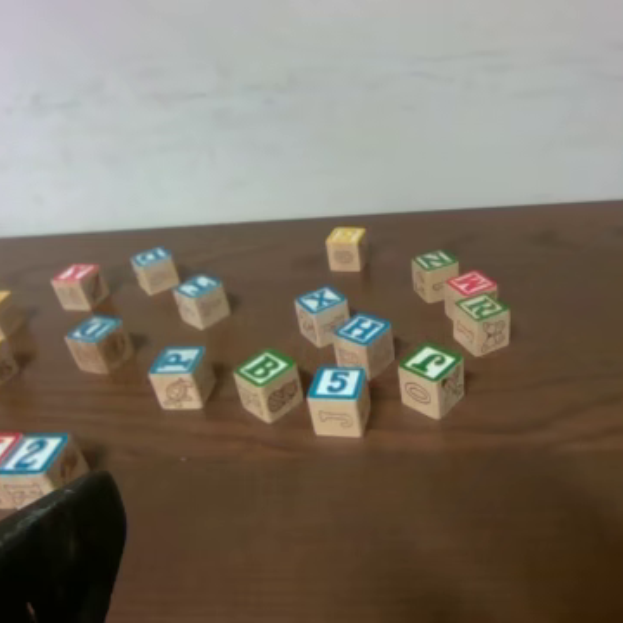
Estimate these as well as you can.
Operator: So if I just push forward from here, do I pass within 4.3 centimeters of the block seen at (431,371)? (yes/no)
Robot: No
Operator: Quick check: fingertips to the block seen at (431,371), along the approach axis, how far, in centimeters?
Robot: About 22.0 centimeters
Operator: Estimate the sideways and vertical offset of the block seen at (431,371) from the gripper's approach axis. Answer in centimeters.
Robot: 2.1 centimeters to the right; 10.3 centimeters down
